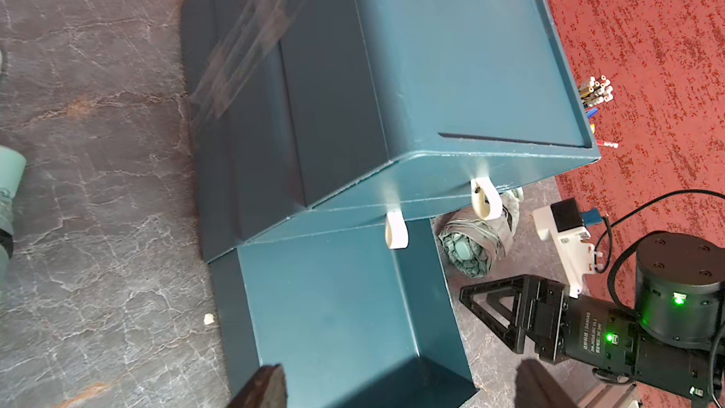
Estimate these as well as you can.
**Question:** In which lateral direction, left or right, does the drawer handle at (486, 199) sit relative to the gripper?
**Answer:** right

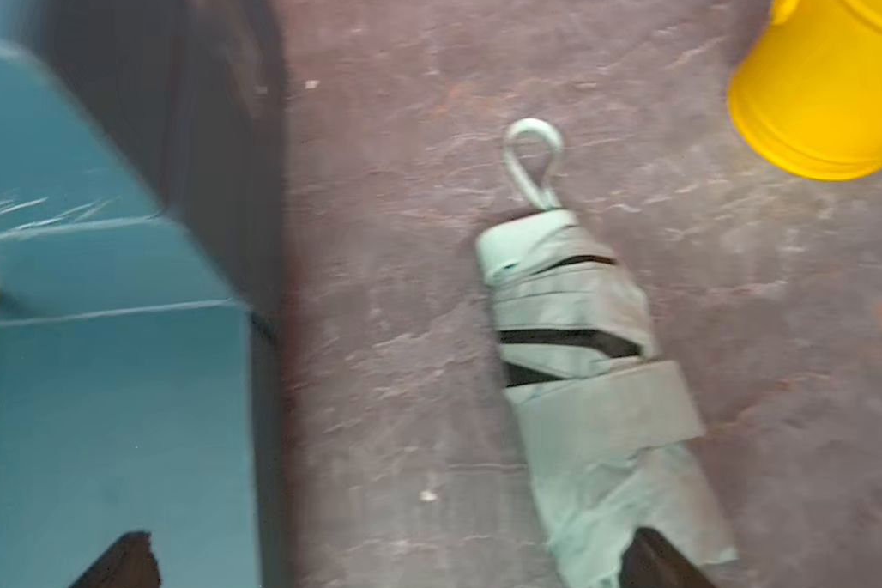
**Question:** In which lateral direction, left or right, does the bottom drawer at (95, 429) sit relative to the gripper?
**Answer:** left

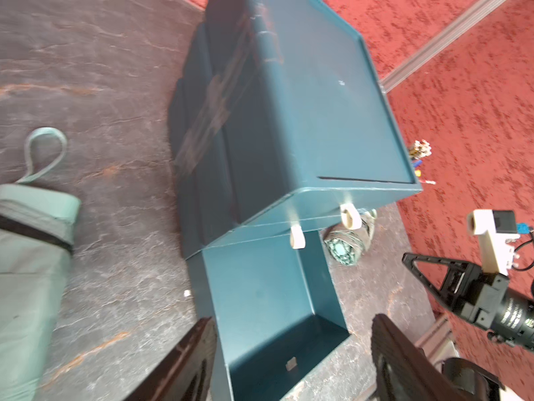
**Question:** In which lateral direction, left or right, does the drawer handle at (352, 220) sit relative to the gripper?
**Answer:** right

